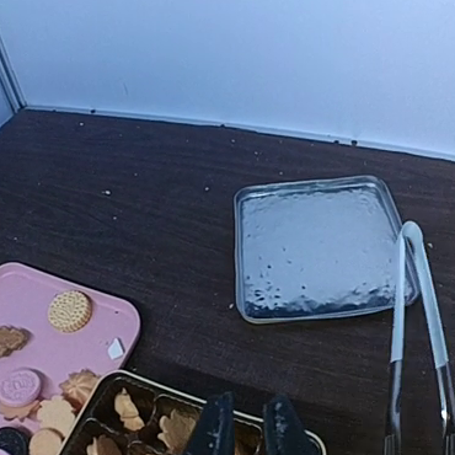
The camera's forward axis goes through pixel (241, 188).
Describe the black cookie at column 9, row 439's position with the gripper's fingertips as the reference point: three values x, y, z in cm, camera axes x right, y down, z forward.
(-20.8, 17.0, 19.2)

